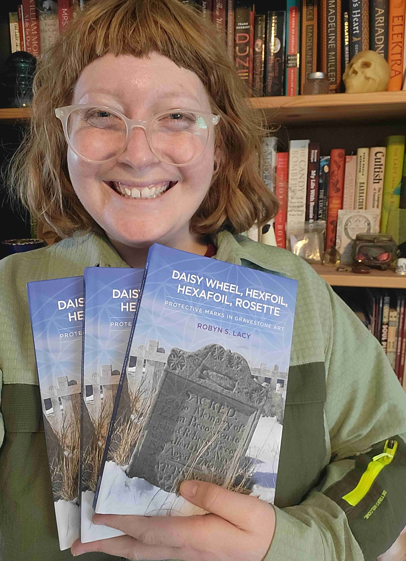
Where along the depth axis is the clear framed eyeglasses near 116,130, counting from the camera?
a: 51 cm
b: 194 cm
c: 79 cm
d: 124 cm
Answer: a: 51 cm
How far is it from the clear framed eyeglasses near 116,130 over to the blue book cover near 101,374?
a: 71 cm
b: 39 cm
c: 21 cm
Answer: c: 21 cm
How far back from the lens is the blue book cover near 101,374?
a: 44 cm
b: 74 cm
c: 27 cm
d: 122 cm
Answer: a: 44 cm
what depth is point 195,438 at
a: 45 cm
b: 10 cm
c: 21 cm
Answer: a: 45 cm
Give me the range from the camera to point 63,406.
a: 26 cm
b: 136 cm
c: 79 cm
d: 46 cm
Answer: d: 46 cm
Please report the distance between the lens and point 57,265.
a: 26 cm
b: 58 cm
c: 38 cm
d: 17 cm
Answer: b: 58 cm
30 cm — is point 152,273 closer than that to the camera?
a: No
b: Yes
Answer: a: No
